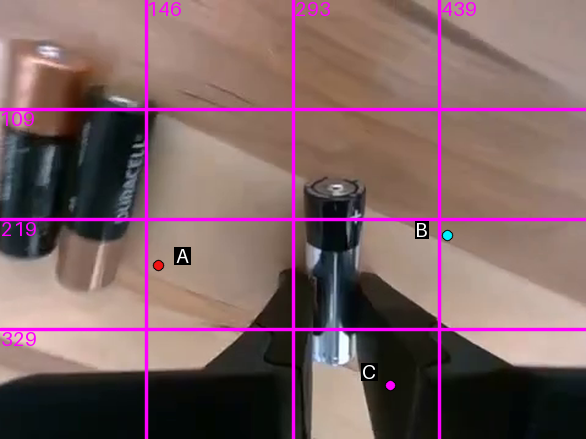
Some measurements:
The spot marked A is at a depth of 4.5 inches.
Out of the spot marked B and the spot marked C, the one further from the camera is the spot marked B.
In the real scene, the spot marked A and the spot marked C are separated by 2.8 inches, point to point.
